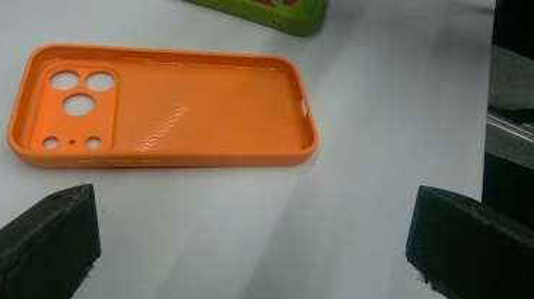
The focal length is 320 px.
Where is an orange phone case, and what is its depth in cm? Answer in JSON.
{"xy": [164, 105], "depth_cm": 18.2}
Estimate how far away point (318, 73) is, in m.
0.216
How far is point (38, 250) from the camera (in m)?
0.062
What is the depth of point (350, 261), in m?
0.151
